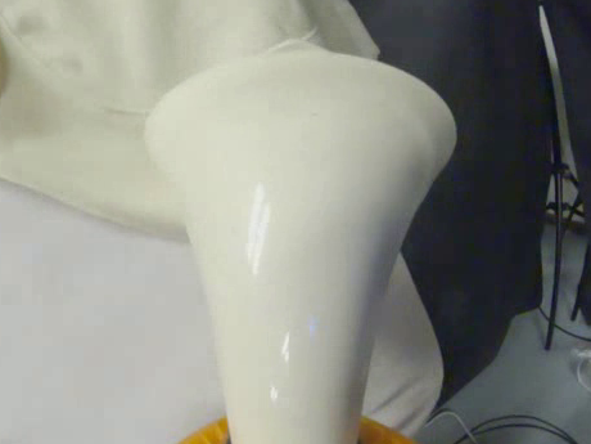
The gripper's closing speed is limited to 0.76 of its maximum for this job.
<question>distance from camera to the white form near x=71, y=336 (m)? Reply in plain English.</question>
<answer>Roughly 0.161 metres from the viewpoint.</answer>
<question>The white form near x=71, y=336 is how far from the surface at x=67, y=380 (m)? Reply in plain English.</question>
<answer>0.024 metres or so.</answer>
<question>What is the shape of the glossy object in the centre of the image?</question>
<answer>It is a tapered, flared form that is wider at the top than at the bottom.</answer>
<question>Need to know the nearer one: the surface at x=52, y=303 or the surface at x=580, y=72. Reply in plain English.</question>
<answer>The surface at x=52, y=303, it seems.</answer>
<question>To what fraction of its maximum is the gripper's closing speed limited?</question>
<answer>0.76 of its maximum.</answer>
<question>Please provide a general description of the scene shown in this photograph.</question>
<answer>A glossy, off-white object dominates the centre of the view, with an orange-yellow part visible at the bottom edge. Pale and dark fabric-like material lies behind it. A dark, thin upright structure and several cables can be seen on the right side.</answer>
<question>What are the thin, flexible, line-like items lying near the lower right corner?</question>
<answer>They appear to be cables.</answer>
